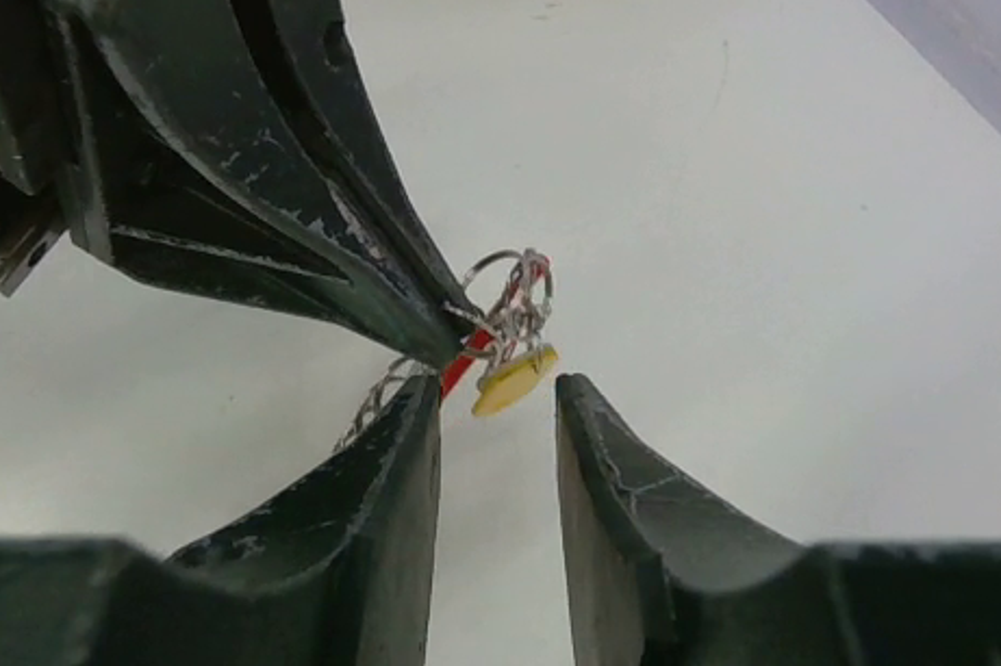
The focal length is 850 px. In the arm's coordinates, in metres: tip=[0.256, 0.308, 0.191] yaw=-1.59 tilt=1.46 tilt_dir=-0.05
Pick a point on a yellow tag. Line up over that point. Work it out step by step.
Yellow tag: pixel (517, 378)
Where the gripper would land: (355, 607)
Offset right in the picture: about 0.018 m
Offset up in the picture: about 0.027 m
Picture right, in the arm's axes = (cos(yaw), sin(yaw)) = (cos(-1.59), sin(-1.59)) = (-0.019, -1.000)
Picture up, in the arm's axes = (-sin(yaw), cos(yaw)) = (1.000, -0.019)
Move = offset right * picture right + offset up * picture up = 0.018 * (-0.019, -1.000) + 0.027 * (1.000, -0.019) = (0.027, -0.019) m
Target = tip + move = (0.256, 0.308) + (0.027, -0.019) = (0.283, 0.289) m
Length of the move = sqrt(0.027^2 + (-0.019)^2) = 0.033 m
Lined up to begin with (within 0.02 m)? 0.033 >= 0.02, so no
